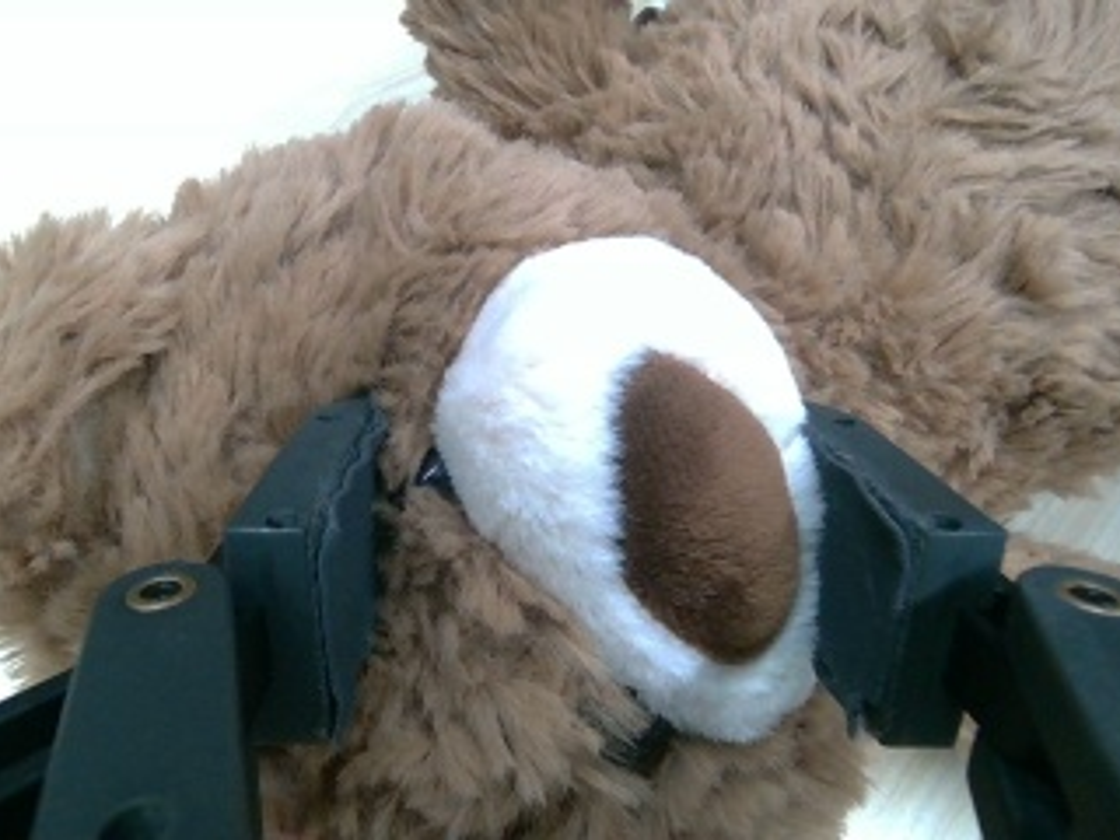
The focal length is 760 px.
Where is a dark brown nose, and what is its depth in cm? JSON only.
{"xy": [701, 509], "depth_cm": 8.5}
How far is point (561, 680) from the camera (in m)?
0.087
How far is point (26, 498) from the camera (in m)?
0.093
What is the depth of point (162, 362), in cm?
10.0
